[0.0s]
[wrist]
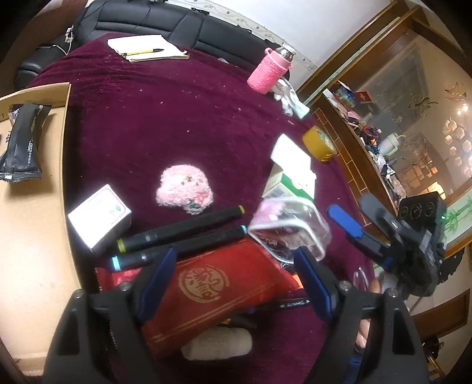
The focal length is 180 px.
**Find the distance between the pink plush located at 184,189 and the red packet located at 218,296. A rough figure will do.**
105 millimetres

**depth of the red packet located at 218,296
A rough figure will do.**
120 millimetres

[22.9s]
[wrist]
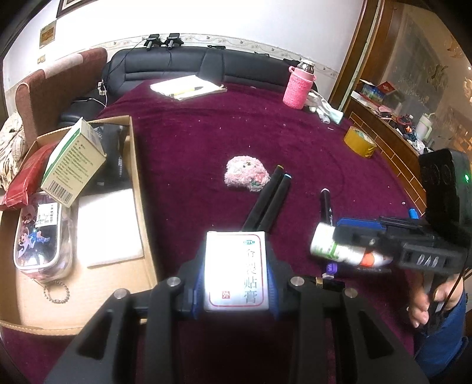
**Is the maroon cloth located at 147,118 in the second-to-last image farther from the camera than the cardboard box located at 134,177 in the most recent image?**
yep

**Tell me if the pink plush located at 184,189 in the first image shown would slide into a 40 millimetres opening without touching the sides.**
nope

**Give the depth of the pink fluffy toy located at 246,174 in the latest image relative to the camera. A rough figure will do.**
235 millimetres

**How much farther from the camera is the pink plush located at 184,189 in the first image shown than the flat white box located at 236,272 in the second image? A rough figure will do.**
83 millimetres

